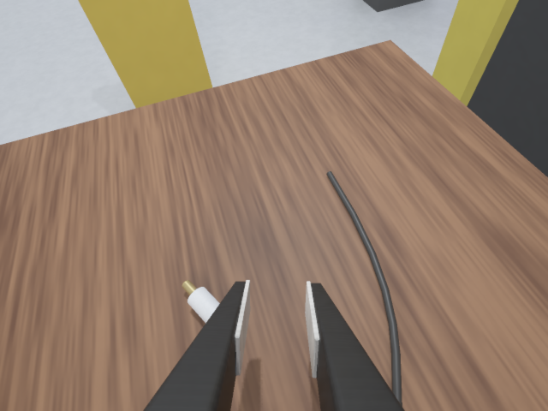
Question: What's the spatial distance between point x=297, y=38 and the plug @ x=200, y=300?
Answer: Approximately 2.241 m.

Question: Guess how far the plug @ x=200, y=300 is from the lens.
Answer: Approximately 0.170 m.

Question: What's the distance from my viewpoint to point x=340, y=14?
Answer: Approximately 2.211 m.

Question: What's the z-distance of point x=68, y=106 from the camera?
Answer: Approximately 1.859 m.

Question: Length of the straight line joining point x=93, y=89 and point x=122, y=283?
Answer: Approximately 2.161 m.

